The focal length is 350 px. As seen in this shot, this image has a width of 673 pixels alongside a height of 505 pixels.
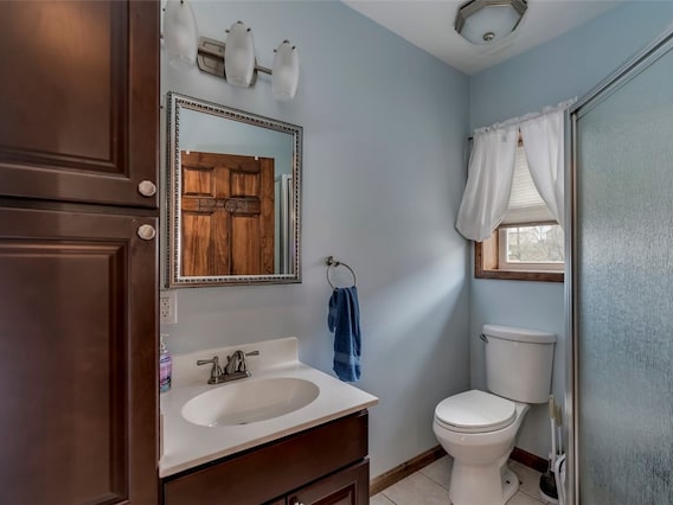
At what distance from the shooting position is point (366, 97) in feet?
6.01

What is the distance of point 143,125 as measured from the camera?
739 mm

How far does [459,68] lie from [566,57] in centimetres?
62

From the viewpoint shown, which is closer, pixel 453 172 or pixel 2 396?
pixel 2 396

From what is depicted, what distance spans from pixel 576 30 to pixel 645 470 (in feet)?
6.96

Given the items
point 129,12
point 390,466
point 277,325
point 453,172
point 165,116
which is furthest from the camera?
point 453,172

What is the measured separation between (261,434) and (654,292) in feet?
3.74

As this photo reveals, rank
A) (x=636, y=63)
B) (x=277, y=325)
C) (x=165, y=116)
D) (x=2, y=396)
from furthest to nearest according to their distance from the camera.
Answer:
(x=277, y=325)
(x=165, y=116)
(x=636, y=63)
(x=2, y=396)

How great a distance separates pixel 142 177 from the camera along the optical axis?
29.3 inches

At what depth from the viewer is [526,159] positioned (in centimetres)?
202

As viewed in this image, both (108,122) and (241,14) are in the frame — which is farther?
(241,14)

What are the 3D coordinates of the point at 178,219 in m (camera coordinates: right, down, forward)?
(-0.58, -0.12, 1.30)

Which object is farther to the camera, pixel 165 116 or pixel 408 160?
pixel 408 160

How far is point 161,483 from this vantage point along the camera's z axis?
2.61 feet

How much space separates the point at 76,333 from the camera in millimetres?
675

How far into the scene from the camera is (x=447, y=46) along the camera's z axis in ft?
6.77

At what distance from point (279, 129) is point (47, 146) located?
979mm

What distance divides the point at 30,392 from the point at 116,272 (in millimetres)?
244

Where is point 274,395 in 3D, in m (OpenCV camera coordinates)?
(-0.24, 0.55, 1.36)

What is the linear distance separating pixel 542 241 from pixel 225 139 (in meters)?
1.87

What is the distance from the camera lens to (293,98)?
5.16 feet

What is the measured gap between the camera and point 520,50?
2.10 meters

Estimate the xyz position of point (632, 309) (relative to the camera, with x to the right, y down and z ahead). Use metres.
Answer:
(0.91, 0.18, 1.04)
